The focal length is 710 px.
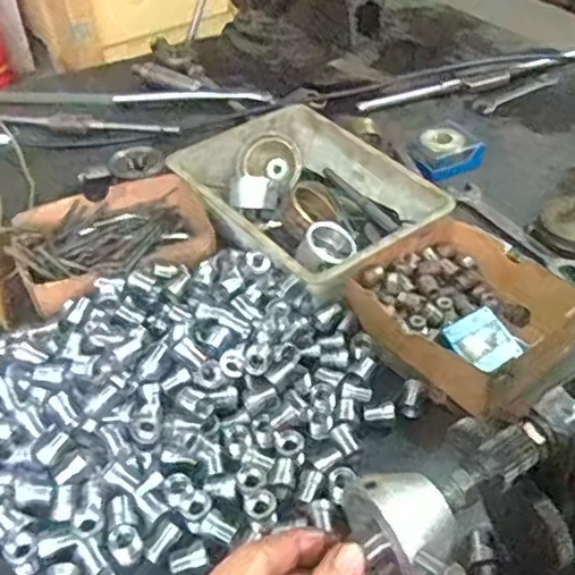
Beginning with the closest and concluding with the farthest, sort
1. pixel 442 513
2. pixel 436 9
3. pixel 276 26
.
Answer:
pixel 442 513 < pixel 276 26 < pixel 436 9

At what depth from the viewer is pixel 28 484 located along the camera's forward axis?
1.674ft

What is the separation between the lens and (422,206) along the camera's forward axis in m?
0.683

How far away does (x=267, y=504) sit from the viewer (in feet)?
1.617

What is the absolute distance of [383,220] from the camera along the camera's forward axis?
2.266ft

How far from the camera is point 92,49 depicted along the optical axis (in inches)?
86.34

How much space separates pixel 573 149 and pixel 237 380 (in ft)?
1.759

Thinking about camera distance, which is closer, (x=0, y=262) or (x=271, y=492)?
(x=271, y=492)

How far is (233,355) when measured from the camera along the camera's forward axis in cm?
55.8

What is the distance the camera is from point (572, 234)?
0.675 metres

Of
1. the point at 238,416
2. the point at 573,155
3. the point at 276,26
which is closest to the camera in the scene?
the point at 238,416

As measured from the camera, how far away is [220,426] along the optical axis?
0.537m

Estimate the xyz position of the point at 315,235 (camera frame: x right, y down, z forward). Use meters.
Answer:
(0.026, -0.047, 0.644)

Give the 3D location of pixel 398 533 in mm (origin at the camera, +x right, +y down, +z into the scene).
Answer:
(45, 99, 292)

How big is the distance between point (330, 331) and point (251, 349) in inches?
3.14

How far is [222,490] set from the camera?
50.1cm

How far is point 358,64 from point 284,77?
11.0cm

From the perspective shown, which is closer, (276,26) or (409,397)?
(409,397)

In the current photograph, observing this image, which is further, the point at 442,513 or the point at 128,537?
the point at 128,537

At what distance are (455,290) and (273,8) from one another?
57.1 cm

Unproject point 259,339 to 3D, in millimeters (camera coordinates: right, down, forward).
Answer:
(-22, 41, 570)

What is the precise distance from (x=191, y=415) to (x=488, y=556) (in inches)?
8.80

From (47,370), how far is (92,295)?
0.284 ft
